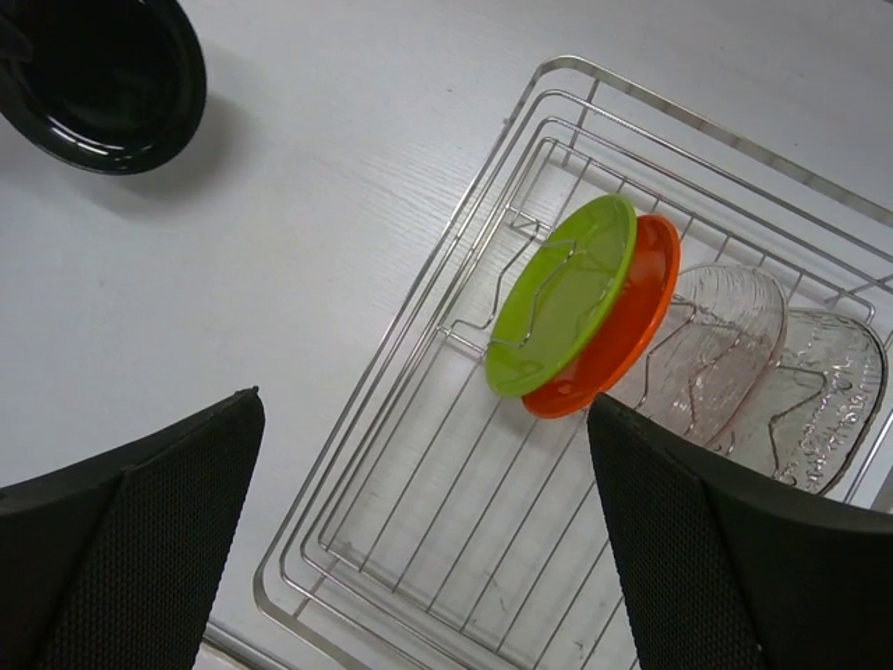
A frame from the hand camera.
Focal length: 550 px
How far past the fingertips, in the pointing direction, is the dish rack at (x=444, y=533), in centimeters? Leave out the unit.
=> 7.7
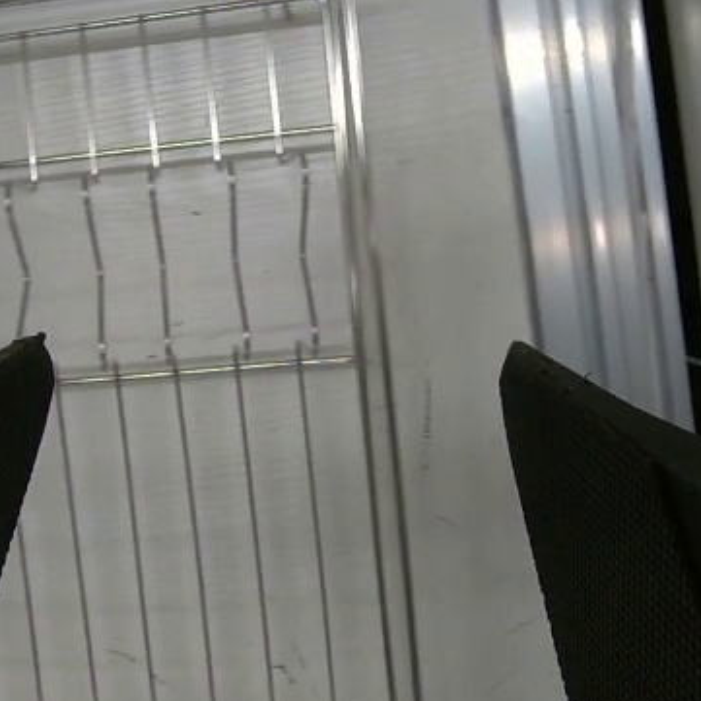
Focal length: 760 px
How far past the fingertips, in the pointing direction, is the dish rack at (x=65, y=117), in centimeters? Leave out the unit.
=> 22.7
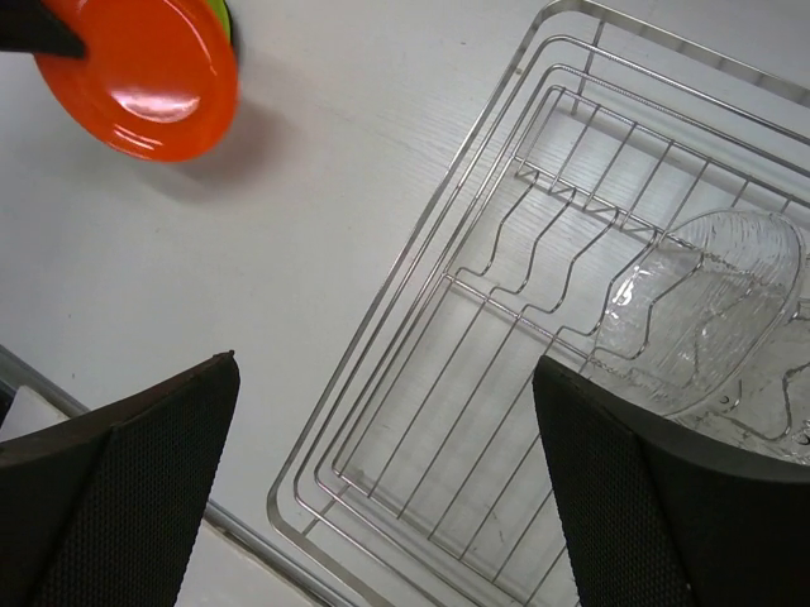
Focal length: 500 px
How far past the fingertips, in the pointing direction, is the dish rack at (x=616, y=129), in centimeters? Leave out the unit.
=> 28.2
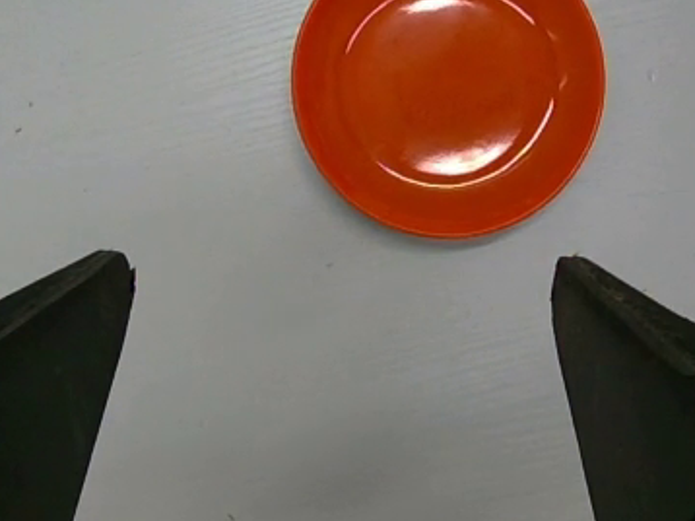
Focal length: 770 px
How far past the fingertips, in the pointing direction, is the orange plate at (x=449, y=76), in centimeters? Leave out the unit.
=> 20.1
